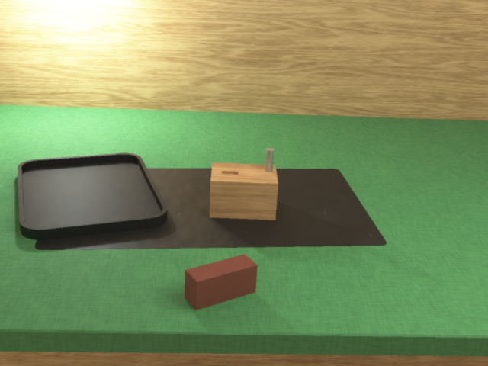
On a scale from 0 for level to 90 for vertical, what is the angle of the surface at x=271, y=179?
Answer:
1°
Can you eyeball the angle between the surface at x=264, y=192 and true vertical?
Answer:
0°
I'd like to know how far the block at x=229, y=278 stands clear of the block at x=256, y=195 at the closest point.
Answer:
176 millimetres
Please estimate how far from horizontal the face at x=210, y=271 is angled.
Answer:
0°
